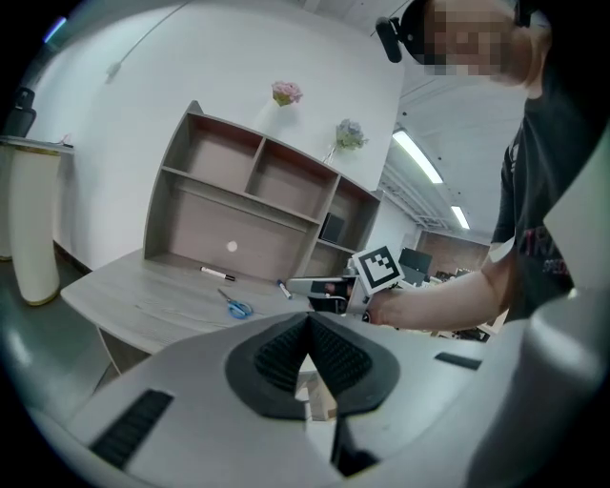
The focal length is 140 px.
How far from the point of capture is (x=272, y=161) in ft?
1.75

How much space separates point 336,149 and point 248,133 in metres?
0.42

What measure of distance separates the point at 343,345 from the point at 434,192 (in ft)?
12.99

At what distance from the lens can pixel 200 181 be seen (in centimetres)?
37.5

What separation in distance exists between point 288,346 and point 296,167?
2.018 ft

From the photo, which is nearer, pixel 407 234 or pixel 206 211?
pixel 206 211

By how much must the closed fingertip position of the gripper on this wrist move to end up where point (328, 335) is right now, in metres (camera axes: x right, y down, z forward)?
(0.006, 0.005, -0.027)

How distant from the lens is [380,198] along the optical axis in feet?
1.97

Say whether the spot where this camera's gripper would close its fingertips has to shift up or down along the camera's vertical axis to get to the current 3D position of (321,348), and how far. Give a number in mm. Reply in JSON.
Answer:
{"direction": "down", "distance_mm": 19}

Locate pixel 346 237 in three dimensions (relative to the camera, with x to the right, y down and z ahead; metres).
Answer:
(0.209, -0.033, 0.725)

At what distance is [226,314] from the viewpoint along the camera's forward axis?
0.34m

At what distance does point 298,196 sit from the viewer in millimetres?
607

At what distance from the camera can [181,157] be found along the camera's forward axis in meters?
0.38

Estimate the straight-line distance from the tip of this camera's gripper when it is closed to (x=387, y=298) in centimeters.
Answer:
15.6

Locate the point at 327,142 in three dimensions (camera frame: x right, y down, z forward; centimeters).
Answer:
(10.2, -48.3, 59.6)

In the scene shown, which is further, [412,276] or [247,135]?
[412,276]

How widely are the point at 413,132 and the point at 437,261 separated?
13.897 ft

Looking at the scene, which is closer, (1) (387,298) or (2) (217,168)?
(1) (387,298)

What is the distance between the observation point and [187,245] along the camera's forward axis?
1.624 feet

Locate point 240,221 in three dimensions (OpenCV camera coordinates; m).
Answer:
(-0.262, -0.091, 0.547)

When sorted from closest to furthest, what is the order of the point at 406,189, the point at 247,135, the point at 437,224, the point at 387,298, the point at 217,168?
the point at 387,298 < the point at 247,135 < the point at 217,168 < the point at 406,189 < the point at 437,224

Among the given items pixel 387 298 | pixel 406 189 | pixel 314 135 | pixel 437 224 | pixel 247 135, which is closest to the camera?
pixel 387 298

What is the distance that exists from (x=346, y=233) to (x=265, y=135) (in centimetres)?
55.2

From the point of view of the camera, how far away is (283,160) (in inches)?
21.02

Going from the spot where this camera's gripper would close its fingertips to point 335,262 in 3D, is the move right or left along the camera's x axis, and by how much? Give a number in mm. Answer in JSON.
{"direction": "right", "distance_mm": 147}

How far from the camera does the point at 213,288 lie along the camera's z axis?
419 mm

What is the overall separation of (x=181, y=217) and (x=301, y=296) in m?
0.60
